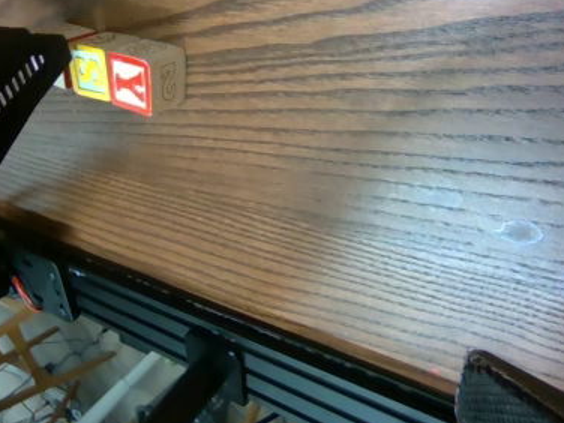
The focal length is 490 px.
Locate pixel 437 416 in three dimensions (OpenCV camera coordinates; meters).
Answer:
(0.078, 0.105, 0.263)

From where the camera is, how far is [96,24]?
0.278m

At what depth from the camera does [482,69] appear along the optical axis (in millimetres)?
196

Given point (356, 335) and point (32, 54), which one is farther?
point (356, 335)

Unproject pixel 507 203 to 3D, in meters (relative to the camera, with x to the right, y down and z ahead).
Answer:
(0.093, -0.004, 0.216)

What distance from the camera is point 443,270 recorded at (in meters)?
0.246

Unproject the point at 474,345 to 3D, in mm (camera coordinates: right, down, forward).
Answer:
(95, 67, 258)

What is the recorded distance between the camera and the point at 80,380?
216.7 cm

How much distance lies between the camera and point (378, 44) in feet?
0.686

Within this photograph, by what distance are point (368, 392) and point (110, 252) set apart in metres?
0.222

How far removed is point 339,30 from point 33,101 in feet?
0.504

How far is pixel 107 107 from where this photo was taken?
12.09 inches

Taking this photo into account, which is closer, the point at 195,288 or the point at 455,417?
the point at 455,417

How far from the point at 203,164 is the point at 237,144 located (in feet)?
0.102

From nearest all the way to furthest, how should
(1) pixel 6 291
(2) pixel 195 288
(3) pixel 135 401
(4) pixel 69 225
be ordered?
(2) pixel 195 288
(4) pixel 69 225
(1) pixel 6 291
(3) pixel 135 401

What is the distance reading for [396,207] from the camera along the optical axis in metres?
0.242

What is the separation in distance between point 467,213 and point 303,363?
13.7cm

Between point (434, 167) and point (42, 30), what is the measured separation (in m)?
0.259

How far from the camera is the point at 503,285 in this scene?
0.771 feet

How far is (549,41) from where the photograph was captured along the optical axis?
0.182 meters

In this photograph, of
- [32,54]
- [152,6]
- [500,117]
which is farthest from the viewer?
[152,6]

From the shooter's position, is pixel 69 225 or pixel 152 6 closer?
pixel 152 6

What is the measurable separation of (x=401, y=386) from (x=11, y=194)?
1.188 ft
